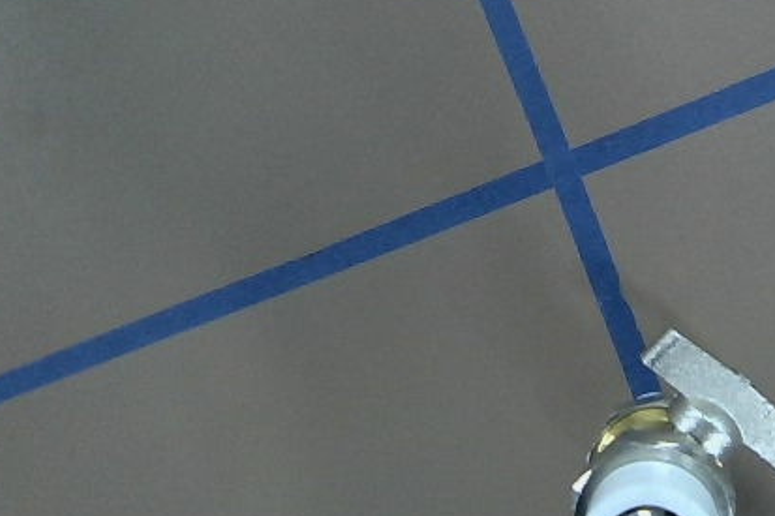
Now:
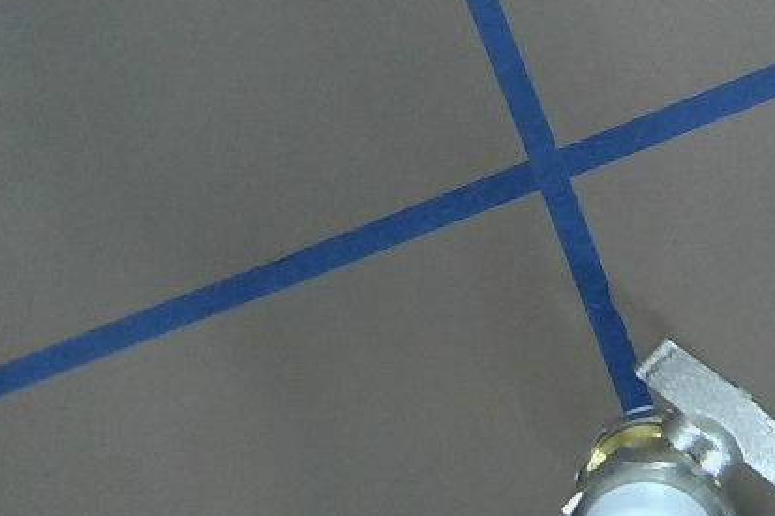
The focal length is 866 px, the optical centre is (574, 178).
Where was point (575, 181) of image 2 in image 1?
[586, 179]
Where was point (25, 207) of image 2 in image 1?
[70, 205]
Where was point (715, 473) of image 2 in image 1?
[716, 454]
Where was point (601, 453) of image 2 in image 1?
[610, 434]
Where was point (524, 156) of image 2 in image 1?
[538, 156]
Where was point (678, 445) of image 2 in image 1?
[681, 427]
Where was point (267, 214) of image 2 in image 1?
[296, 212]
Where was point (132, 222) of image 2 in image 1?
[170, 219]
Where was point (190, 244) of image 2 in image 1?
[224, 240]
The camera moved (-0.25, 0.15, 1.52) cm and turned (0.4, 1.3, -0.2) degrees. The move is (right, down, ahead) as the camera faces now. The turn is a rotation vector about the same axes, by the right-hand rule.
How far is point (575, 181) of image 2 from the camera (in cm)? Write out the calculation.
In image 1: (586, 179)
Lens distortion: small
Corrected for the turn = (586, 179) rotated by (-0.4, -1.3, 0.2) degrees = (566, 185)
Parallax in x = 566 - 575 = -9 px, too small to triangulate
Estimated depth ≈ 27.8 cm
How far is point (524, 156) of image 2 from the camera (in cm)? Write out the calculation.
In image 1: (538, 156)
Lens distortion: small
Corrected for the turn = (538, 156) rotated by (-0.4, -1.3, 0.2) degrees = (518, 162)
Parallax in x = 518 - 524 = -6 px, too small to triangulate
Estimated depth ≈ 28.0 cm
